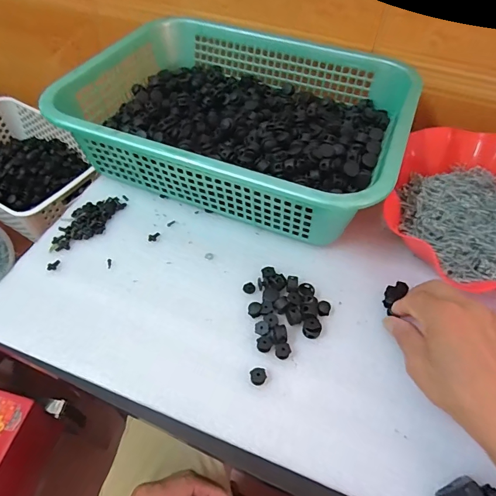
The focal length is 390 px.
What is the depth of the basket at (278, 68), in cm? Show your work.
Edges: (42, 91), (393, 187)
Physical size ≈ 45.2 cm
Size in pixels = √((393 - 42)² + (187 - 91)²) = 364 px
Depth = focal length × physical size / size in pixels = 390 × 45.2 / 364 = 48.4 cm
